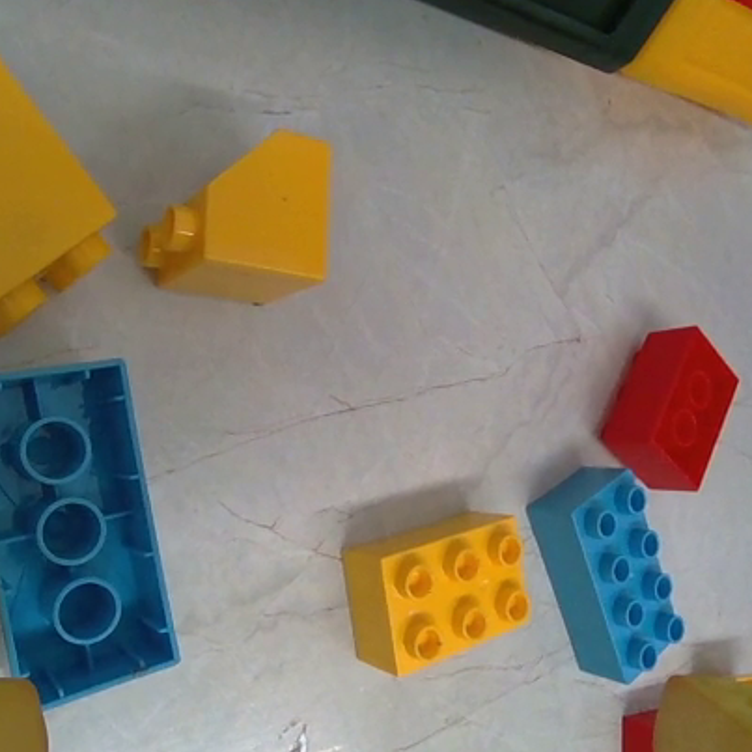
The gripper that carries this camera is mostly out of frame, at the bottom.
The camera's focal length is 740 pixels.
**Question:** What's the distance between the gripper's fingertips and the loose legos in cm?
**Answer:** 10.3 centimeters away.

